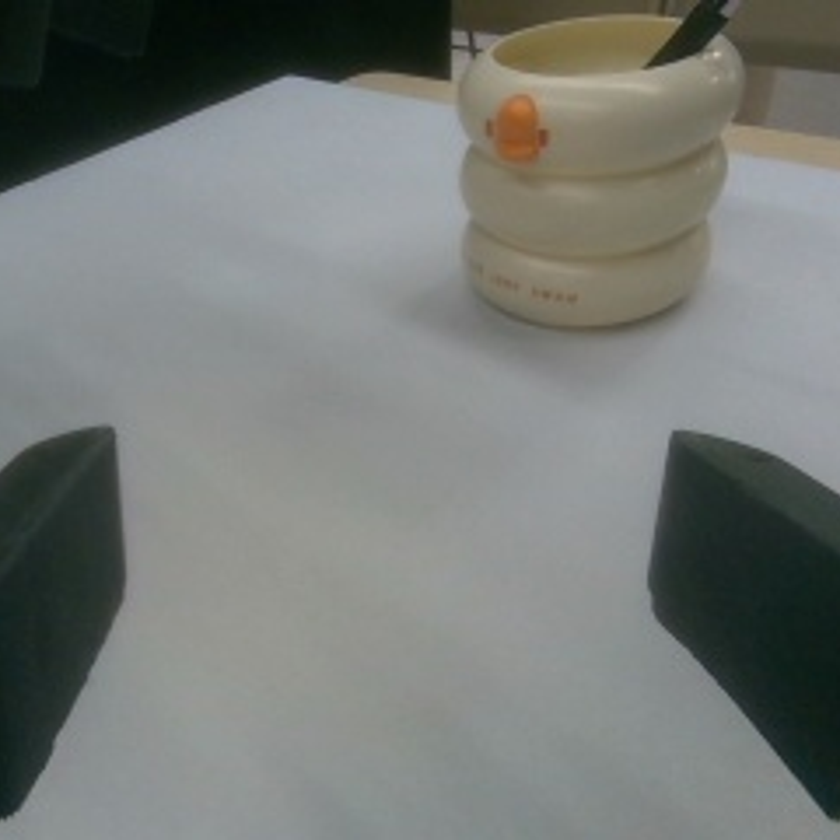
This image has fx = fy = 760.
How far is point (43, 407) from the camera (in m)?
0.32
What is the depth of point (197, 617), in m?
0.23
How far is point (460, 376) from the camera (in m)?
0.30
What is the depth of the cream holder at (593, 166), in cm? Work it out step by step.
True size ≈ 9.7 cm
Opposite edges: (463, 169), (726, 169)
Apparent size = 726 - 463 = 263 px
Depth = focal length × true size / apparent size = 760 × 9.7 / 263 = 28.0 cm
